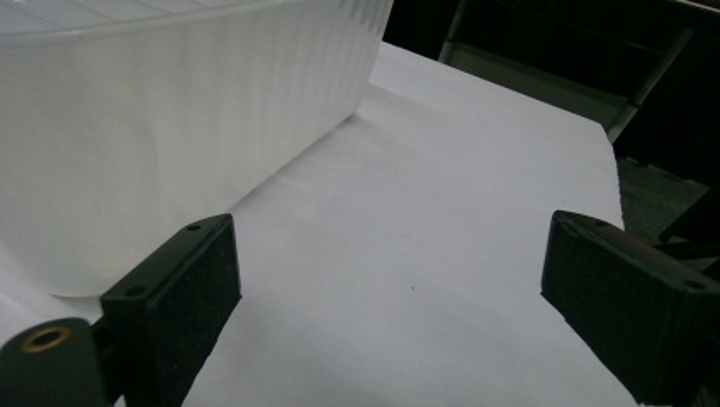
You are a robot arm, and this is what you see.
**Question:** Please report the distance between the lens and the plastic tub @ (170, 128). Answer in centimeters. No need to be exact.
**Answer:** 12 centimeters

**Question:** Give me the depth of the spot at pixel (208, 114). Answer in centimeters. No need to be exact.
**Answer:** 13 centimeters

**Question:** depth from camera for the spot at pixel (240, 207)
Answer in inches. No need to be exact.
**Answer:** 7 inches

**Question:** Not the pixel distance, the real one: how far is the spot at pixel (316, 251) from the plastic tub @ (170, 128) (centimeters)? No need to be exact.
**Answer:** 8 centimeters

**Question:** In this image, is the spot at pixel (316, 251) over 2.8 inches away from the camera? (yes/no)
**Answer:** yes

